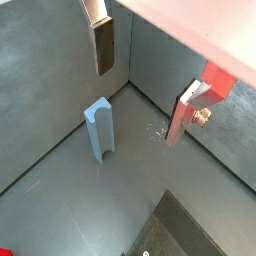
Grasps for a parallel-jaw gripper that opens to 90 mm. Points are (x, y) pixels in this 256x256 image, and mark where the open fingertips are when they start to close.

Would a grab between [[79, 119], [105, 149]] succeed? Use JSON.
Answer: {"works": true}

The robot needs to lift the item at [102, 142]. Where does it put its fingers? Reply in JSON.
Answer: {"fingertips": [[77, 125], [123, 120]]}

